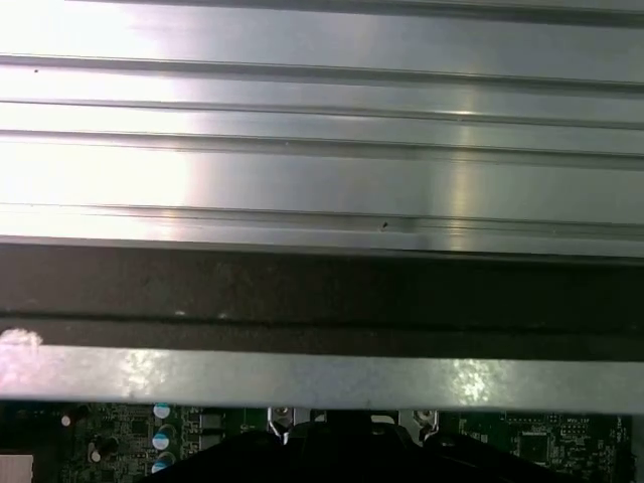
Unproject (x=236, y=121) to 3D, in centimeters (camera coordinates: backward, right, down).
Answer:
(-21.2, -4.5, -6.7)

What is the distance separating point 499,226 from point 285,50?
14.7cm

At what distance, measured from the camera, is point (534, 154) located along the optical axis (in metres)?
0.212

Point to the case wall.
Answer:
(322, 292)

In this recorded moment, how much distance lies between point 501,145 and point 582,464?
6.73 inches

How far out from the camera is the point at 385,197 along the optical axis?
0.216m

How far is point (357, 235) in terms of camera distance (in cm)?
22.0

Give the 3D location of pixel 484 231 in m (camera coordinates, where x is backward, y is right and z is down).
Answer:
(-0.213, 0.088, -0.008)

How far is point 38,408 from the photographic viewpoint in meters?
0.195

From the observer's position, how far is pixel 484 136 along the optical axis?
0.211m

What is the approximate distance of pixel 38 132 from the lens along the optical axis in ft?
0.676

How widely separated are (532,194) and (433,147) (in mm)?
58

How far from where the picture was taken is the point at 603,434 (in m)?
0.204

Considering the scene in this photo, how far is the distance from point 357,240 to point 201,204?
0.086m

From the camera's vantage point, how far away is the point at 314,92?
0.697 feet
